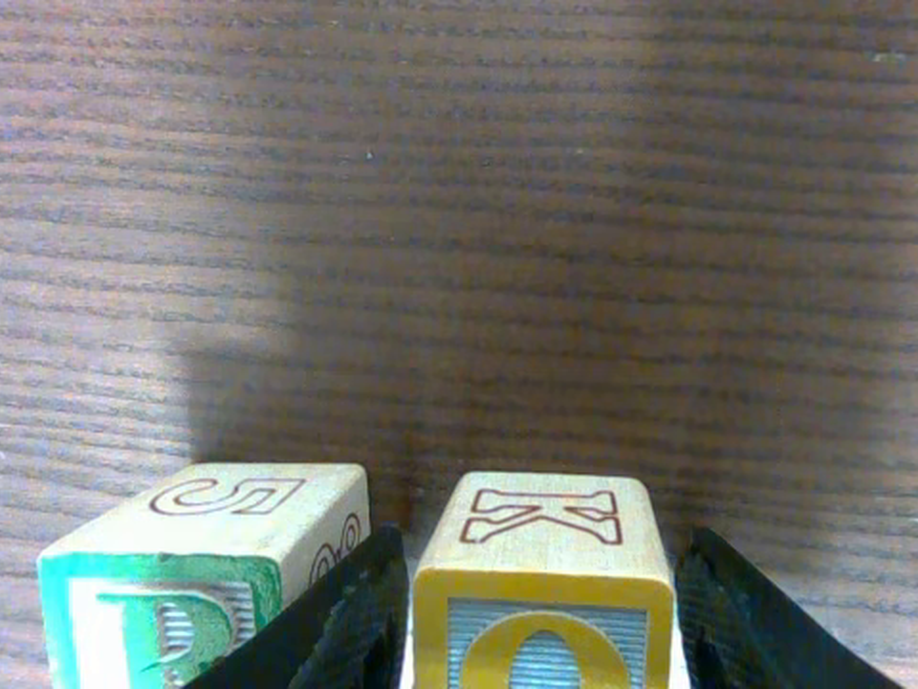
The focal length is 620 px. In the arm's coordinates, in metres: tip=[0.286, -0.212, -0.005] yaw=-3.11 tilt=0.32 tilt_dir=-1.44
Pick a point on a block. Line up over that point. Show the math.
Block: at (169, 580)
Spot straight below the gripper: (529, 565)
Offset right in the image: about -0.041 m
Offset up in the image: about 0.010 m, ignoring height (the point only appears below the landing spot because of the viewpoint)
Image right, in the arm's axes = (cos(yaw), sin(yaw)) = (cos(-3.11), sin(-3.11)) = (-1.000, -0.032)
Image up, in the arm's axes = (-sin(yaw), cos(yaw)) = (0.032, -1.000)
Move = offset right * image right + offset up * image up = -0.041 * (-1.000, -0.032) + 0.010 * (0.032, -1.000) = (0.041, -0.009) m
New position = tip + move = (0.286, -0.212) + (0.041, -0.009) = (0.327, -0.221) m
Distance to move = sqrt(0.041^2 + (-0.009)^2) = 0.042 m
Already lined up (within 0.02 m)? 0.042 >= 0.02, so no
